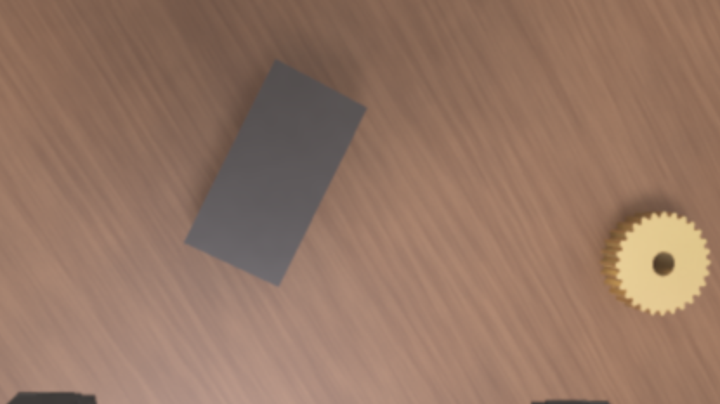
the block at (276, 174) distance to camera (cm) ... 20.2
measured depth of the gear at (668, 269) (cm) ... 23.3
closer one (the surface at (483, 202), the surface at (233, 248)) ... surface at (233, 248)
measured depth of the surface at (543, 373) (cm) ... 23.7
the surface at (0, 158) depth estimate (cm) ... 21.2
